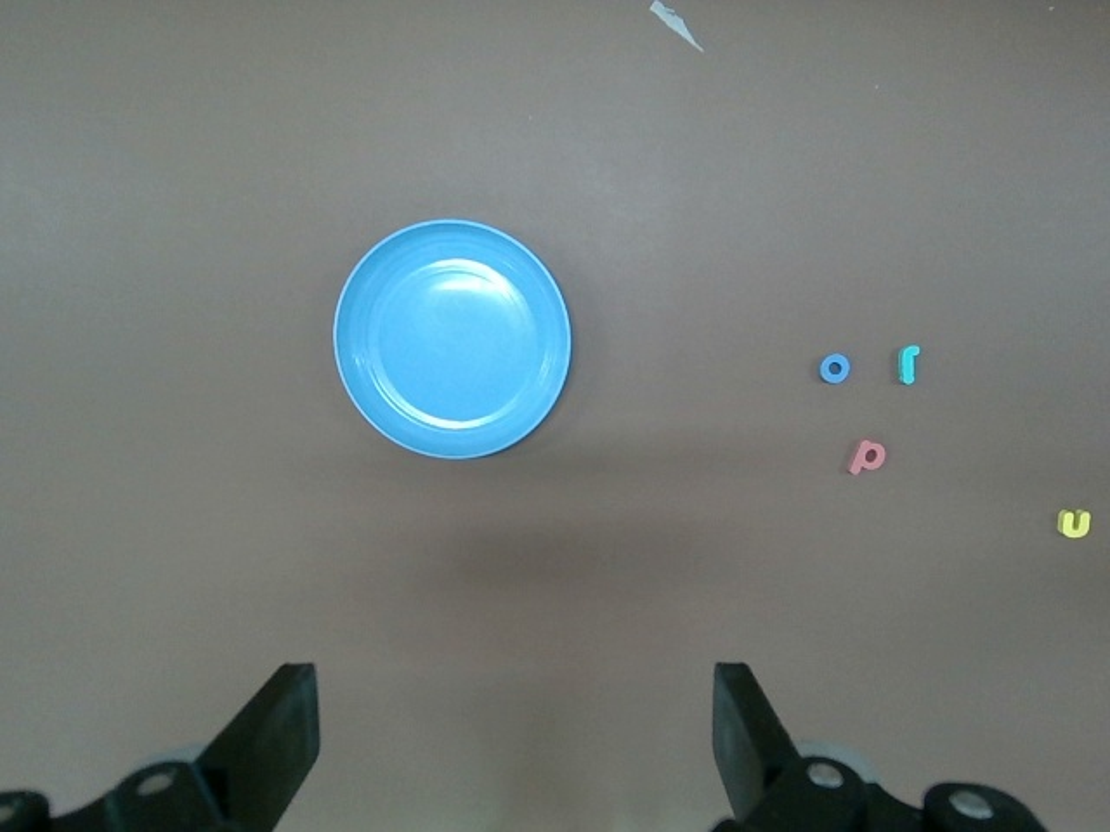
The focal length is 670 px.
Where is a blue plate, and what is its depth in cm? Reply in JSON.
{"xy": [453, 325], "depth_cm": 57.3}
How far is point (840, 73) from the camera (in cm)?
53.8
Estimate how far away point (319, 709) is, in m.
0.64
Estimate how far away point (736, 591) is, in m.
0.62
